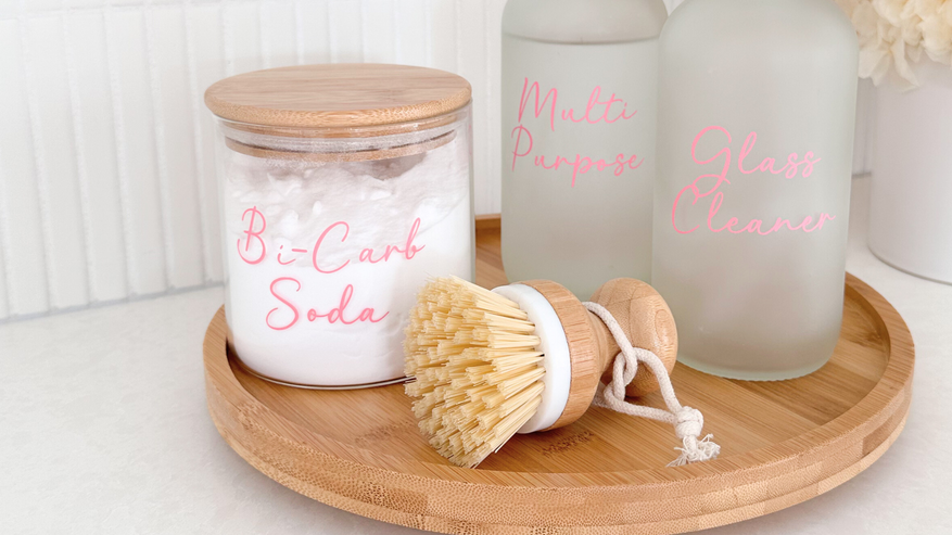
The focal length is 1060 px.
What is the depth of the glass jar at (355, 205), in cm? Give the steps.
Edge pixels: (339, 64), (339, 388)
Physical span parallel to the image plane ≈ 14.5 cm
Apparent span = 388 - 64 = 324 px
Depth = focal length · physical span / apparent span = 1060 · 14.5 / 324 = 47.4 cm
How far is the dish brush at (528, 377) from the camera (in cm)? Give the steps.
Edge pixels: (414, 412), (700, 412)
Physical span parallel to the image plane ≈ 11.5 cm
Apparent span = 700 - 414 = 286 px
Depth = focal length · physical span / apparent span = 1060 · 11.5 / 286 = 42.6 cm
